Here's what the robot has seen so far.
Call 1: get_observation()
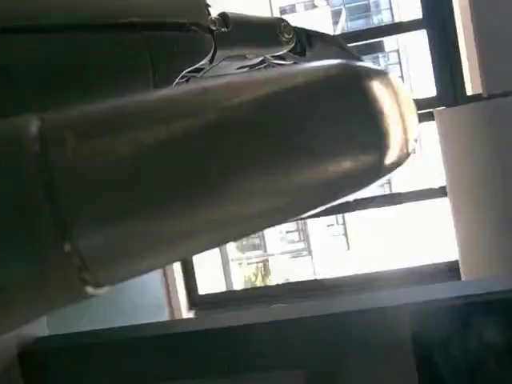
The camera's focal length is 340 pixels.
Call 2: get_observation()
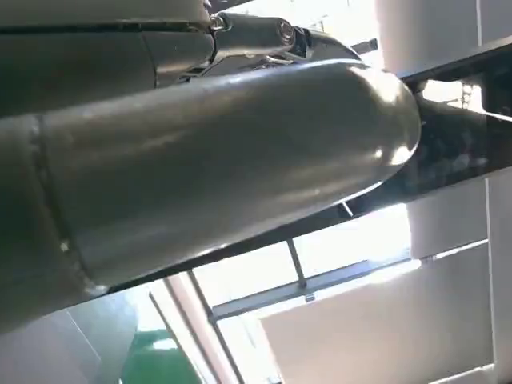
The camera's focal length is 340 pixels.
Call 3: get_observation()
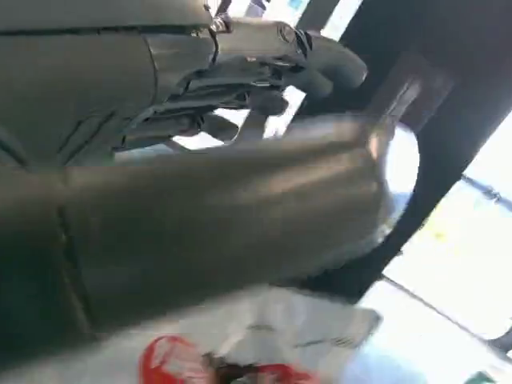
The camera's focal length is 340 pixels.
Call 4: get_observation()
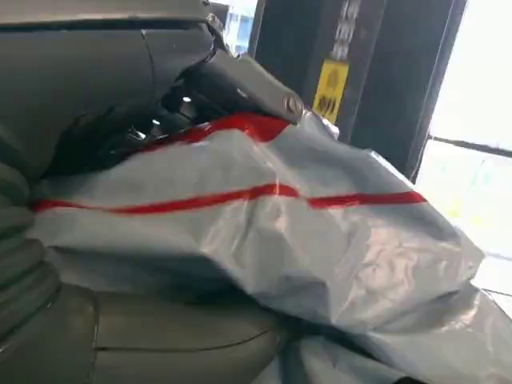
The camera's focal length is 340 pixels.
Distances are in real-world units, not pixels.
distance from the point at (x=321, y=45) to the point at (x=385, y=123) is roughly 0.08 meters
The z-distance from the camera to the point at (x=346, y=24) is 0.27 meters.
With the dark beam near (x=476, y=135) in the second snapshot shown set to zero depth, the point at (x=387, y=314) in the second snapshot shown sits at 1.90 meters.
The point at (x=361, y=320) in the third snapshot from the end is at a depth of 2.28 meters.
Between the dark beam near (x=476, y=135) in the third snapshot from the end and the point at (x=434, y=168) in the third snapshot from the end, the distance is 0.06 meters.
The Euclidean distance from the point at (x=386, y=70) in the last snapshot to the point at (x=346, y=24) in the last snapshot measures 0.05 meters.
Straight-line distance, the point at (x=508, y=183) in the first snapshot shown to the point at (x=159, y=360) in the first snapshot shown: 1.81 meters.
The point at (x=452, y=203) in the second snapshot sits 1.95 meters from the camera.
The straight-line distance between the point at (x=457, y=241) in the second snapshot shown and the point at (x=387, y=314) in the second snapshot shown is 0.67 meters.
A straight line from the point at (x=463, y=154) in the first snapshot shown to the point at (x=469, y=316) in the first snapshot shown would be 1.58 meters long.
